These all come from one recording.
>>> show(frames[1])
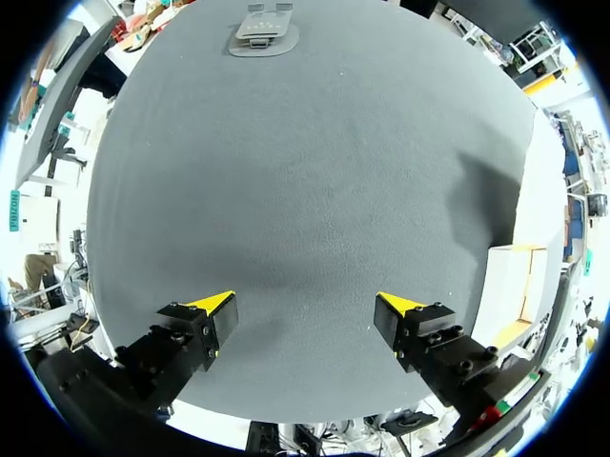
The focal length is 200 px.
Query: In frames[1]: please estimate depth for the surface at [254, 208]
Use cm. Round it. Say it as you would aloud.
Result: Sixteen centimetres.
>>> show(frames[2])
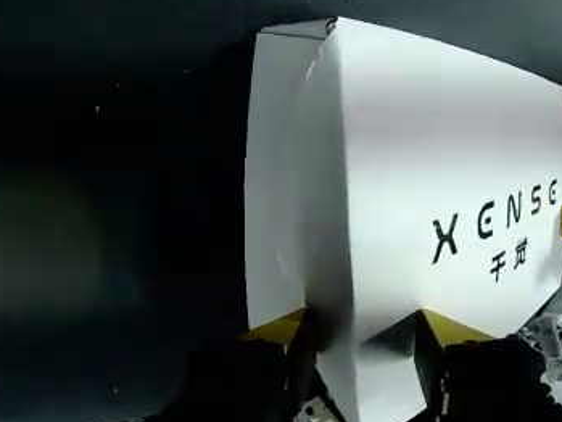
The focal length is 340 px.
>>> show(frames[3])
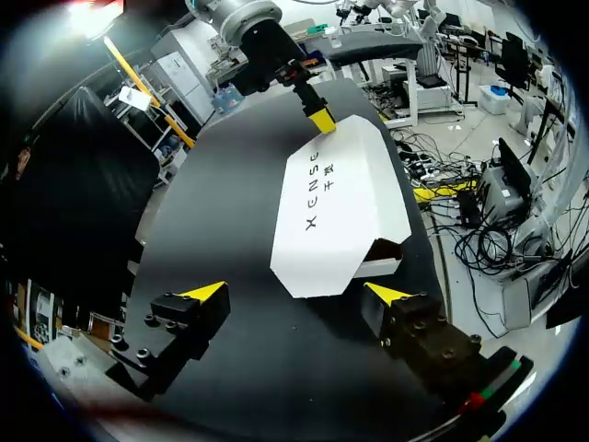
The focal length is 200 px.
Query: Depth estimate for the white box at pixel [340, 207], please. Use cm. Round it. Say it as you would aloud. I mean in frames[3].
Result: Eighteen centimetres.
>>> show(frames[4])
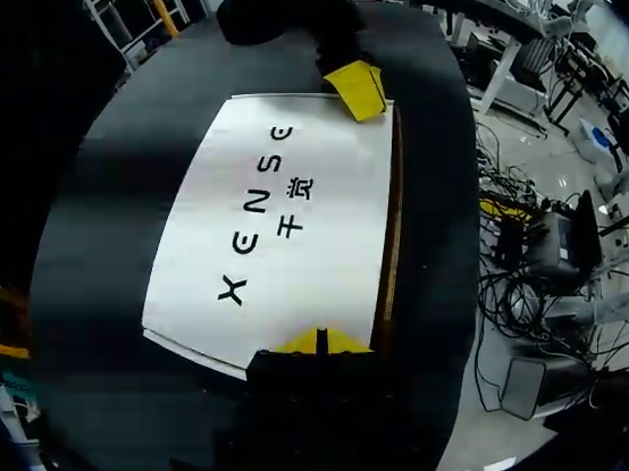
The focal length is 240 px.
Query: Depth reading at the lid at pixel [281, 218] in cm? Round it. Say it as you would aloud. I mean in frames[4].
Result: Thirteen centimetres.
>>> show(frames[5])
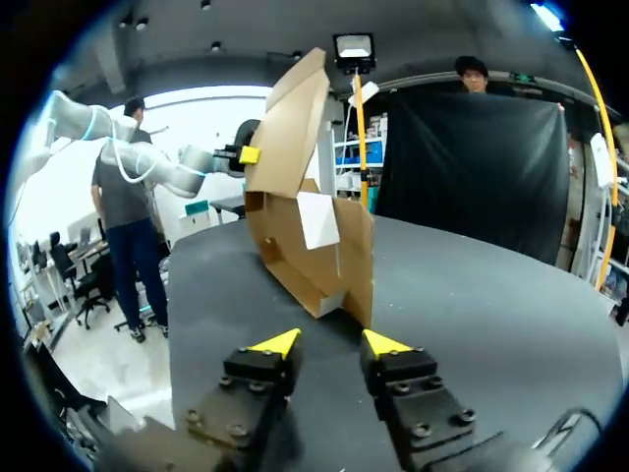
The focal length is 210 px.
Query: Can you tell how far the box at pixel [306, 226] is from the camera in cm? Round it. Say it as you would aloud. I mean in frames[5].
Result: Eighteen centimetres.
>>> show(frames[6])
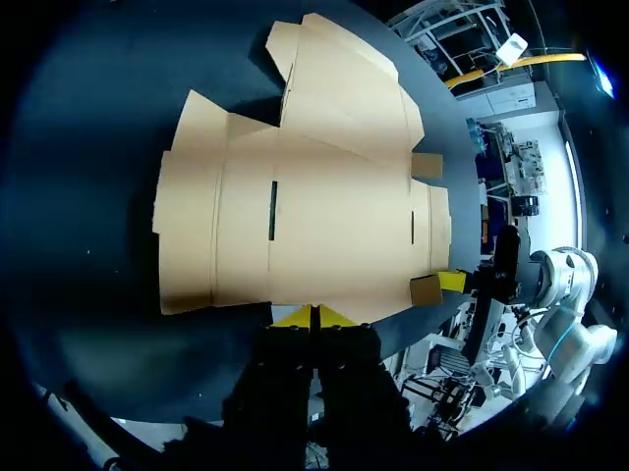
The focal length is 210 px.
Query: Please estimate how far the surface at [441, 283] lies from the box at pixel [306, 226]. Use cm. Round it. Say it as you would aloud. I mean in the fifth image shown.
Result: Twenty-four centimetres.
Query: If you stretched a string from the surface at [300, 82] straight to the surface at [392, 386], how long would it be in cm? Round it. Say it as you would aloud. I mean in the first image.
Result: Thirty-five centimetres.
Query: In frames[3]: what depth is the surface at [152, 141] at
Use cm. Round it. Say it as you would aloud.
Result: Two hundred thirty-eight centimetres.
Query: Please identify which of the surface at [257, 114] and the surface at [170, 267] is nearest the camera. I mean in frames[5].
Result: The surface at [170, 267].
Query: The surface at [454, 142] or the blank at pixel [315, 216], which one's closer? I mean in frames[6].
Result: The blank at pixel [315, 216].
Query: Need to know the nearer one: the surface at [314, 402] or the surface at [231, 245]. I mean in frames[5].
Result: The surface at [314, 402].
